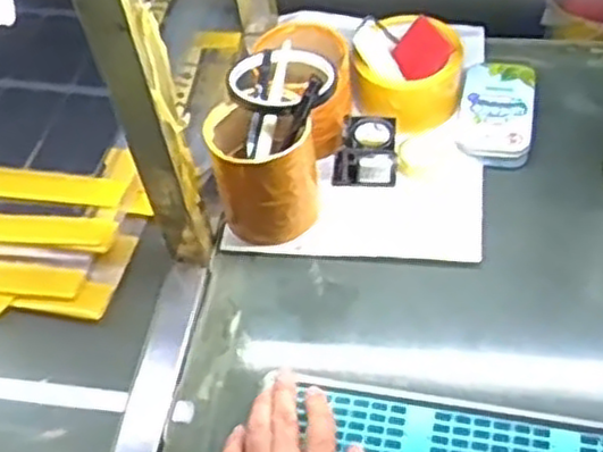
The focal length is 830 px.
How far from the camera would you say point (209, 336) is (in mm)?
650

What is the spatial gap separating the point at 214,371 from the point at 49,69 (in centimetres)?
38.7

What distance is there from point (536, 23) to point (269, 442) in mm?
506

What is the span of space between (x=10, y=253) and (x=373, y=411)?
12.87 inches

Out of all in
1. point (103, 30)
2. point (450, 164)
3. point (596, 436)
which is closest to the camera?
point (103, 30)

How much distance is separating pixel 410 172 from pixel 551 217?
0.411 feet

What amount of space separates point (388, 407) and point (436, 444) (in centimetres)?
4.2

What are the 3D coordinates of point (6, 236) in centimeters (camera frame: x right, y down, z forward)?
(-24.5, 0.9, 69.7)

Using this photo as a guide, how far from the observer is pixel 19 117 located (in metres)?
0.805

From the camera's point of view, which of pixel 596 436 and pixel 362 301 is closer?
pixel 596 436

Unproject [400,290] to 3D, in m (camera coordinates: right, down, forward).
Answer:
(0.078, 0.051, 0.658)

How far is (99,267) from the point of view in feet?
2.257

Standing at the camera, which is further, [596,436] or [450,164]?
[450,164]

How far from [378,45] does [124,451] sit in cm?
39.8

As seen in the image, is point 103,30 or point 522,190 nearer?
point 103,30

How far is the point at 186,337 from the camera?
651 mm

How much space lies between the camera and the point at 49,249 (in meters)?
0.690

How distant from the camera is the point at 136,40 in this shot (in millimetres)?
506

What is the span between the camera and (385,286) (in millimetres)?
654

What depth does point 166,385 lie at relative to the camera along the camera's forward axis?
2.053 feet

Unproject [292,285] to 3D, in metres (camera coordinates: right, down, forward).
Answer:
(-0.007, 0.048, 0.672)

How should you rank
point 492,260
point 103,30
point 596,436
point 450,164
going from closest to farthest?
point 103,30 → point 596,436 → point 492,260 → point 450,164

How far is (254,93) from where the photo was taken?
0.654m
